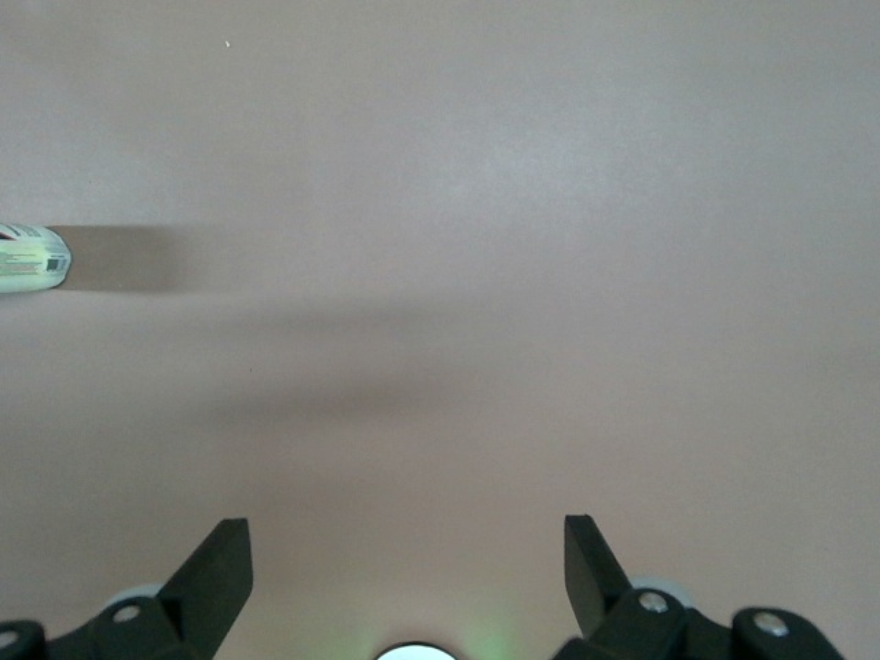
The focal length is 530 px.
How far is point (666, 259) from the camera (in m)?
0.612
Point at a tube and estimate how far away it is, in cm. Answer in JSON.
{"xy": [30, 257], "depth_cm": 54.9}
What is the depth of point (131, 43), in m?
0.574
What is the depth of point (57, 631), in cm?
71.1
